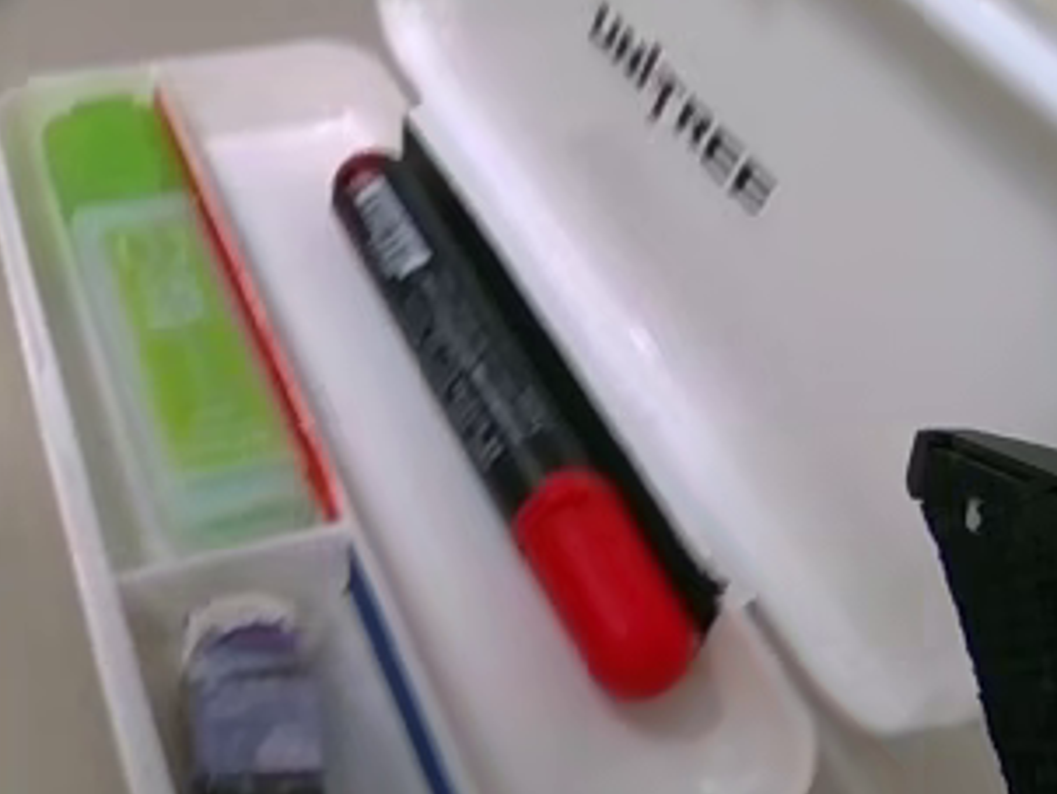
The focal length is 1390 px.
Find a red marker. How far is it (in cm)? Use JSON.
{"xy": [516, 400], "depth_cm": 20.7}
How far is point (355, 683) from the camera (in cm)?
19.0
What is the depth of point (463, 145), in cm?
25.2
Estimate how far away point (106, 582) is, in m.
0.182
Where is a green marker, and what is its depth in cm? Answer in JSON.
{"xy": [166, 316], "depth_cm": 22.5}
